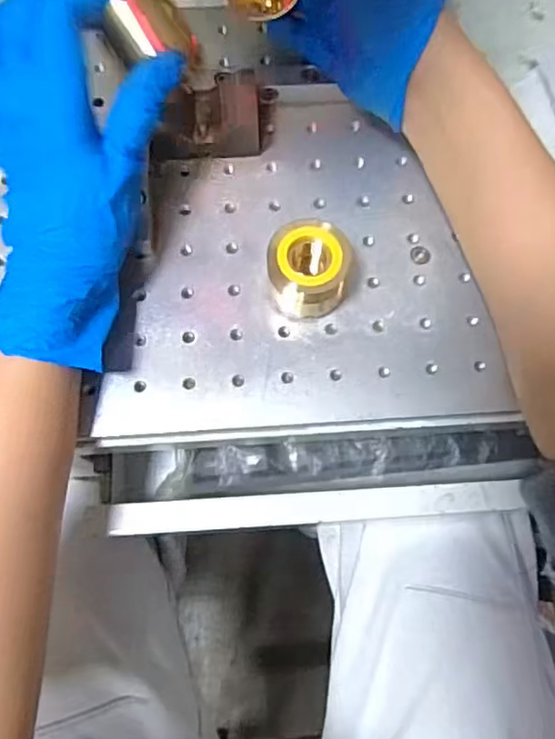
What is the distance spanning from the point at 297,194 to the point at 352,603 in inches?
10.87

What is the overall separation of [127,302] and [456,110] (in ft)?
0.618

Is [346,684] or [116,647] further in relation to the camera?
[346,684]

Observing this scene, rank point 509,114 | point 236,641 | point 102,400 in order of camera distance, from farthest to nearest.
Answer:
1. point 236,641
2. point 102,400
3. point 509,114

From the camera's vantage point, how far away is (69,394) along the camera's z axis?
290 millimetres

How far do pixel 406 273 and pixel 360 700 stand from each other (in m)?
0.293

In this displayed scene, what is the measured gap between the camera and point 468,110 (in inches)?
11.28

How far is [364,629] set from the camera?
431 millimetres

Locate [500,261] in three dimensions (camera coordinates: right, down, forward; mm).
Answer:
(108, -52, 302)

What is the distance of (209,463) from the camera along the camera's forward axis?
373 millimetres

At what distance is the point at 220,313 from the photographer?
33.2 centimetres

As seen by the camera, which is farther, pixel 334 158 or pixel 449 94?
pixel 334 158

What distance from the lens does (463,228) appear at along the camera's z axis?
309 millimetres

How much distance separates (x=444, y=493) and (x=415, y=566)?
0.092 m

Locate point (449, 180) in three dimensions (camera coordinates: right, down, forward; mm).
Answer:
(84, -93, 305)

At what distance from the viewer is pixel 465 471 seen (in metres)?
0.377

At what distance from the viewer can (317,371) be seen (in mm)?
326

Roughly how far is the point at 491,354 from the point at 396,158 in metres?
0.127

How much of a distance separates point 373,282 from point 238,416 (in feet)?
0.335

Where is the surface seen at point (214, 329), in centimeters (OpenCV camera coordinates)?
(-3.3, -2.1, 33.0)

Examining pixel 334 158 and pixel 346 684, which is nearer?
pixel 334 158

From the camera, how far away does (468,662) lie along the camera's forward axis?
15.97 inches

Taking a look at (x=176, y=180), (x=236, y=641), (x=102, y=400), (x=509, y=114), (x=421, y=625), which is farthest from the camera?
(x=236, y=641)
